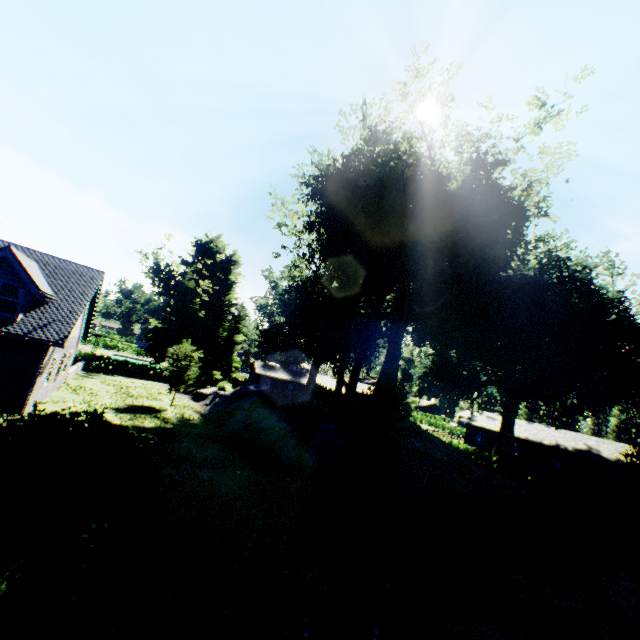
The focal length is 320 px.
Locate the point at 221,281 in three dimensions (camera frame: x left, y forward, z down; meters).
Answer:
(16.53, 53.69, -6.46)

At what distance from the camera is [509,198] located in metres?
25.7

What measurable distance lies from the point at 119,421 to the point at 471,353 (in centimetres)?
3442

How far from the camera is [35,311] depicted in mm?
15242

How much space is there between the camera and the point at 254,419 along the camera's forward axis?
19109mm

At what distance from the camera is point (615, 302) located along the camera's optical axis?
104ft

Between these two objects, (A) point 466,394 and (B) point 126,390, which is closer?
(B) point 126,390

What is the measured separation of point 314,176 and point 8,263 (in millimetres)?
22691

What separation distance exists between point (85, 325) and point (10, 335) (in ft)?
32.2

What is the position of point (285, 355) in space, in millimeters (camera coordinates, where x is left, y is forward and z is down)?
(6533, 60594, 6722)

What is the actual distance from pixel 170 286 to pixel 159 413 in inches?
1098

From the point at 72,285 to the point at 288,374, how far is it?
179ft

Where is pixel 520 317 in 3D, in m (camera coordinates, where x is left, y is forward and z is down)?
(-18.41, 29.38, -0.23)

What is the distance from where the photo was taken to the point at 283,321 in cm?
6850

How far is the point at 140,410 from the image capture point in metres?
20.9

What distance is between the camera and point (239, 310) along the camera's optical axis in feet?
208

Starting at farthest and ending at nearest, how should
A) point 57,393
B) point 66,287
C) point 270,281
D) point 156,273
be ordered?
1. point 270,281
2. point 156,273
3. point 57,393
4. point 66,287

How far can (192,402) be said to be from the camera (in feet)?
93.4

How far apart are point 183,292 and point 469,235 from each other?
3994cm

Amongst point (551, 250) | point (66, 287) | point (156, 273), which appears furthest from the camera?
point (156, 273)

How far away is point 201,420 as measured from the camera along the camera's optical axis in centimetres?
2206

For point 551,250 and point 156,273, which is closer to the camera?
point 551,250

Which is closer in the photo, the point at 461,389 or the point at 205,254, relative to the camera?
the point at 461,389
